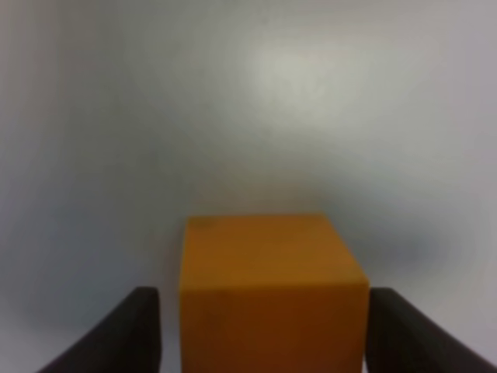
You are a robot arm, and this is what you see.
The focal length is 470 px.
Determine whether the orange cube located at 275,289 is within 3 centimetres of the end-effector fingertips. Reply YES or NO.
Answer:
YES
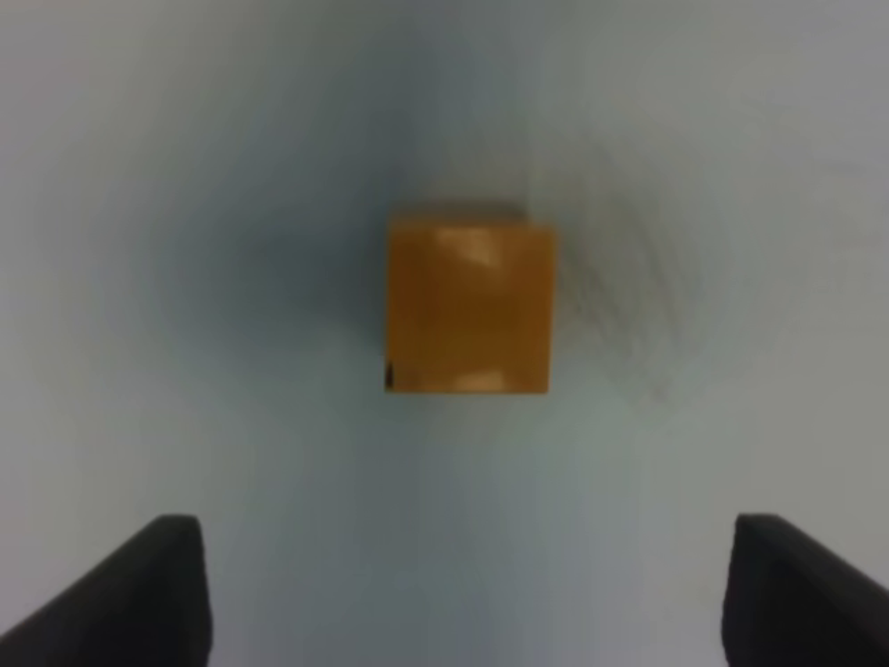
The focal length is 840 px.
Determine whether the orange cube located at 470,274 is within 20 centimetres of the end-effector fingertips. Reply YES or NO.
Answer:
YES
